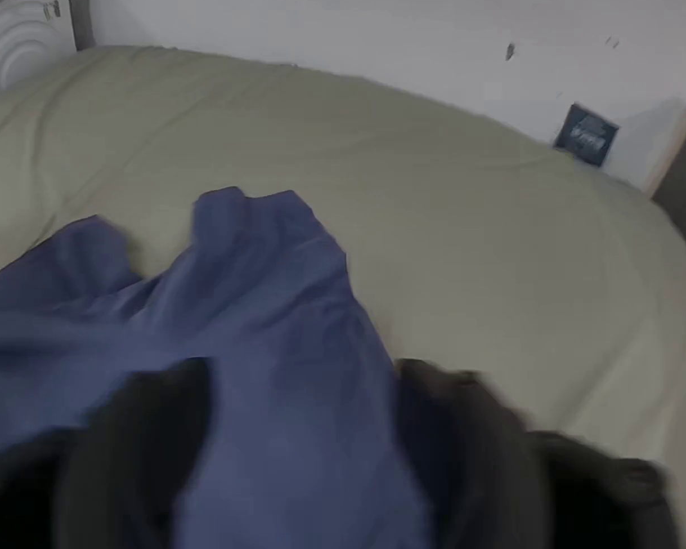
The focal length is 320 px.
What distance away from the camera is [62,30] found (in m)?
0.635

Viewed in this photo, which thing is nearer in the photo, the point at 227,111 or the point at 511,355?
the point at 511,355

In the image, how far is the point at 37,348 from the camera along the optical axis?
171 mm

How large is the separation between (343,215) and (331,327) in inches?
5.59

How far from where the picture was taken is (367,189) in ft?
1.274

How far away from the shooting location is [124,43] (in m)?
0.823

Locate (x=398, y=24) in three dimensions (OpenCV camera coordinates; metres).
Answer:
(0.162, -0.621, 0.637)

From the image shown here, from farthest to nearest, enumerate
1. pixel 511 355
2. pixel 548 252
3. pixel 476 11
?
pixel 476 11, pixel 548 252, pixel 511 355

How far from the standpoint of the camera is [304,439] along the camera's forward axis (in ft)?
0.658

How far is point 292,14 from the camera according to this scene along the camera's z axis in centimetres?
67.3

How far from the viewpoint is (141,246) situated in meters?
0.270

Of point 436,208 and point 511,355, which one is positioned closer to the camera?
point 511,355

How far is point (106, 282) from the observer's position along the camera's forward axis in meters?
0.230

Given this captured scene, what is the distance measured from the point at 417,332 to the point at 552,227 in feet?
0.997

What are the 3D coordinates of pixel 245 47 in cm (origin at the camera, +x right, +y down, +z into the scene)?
(-28.7, -69.0, 77.3)

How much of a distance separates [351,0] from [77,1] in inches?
50.34

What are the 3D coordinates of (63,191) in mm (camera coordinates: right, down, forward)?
(-353, -93, 289)

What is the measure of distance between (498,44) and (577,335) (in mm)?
715

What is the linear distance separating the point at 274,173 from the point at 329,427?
299 mm

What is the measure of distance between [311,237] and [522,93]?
0.759 meters

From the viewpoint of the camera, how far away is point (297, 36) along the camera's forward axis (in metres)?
0.720

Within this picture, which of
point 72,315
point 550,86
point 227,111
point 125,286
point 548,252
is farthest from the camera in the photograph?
point 550,86

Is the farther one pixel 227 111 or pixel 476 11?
pixel 476 11
